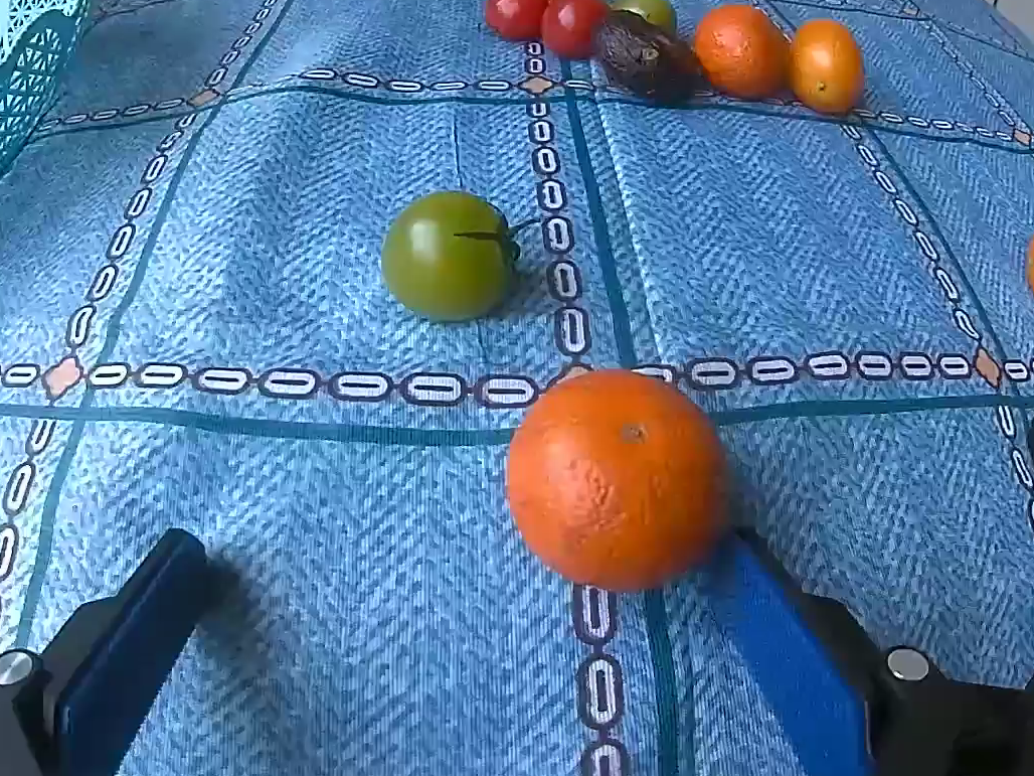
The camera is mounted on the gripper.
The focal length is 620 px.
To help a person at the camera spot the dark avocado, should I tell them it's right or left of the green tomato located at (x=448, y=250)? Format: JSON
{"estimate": "right"}
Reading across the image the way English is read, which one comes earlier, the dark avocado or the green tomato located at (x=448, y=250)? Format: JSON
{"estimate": "the green tomato"}
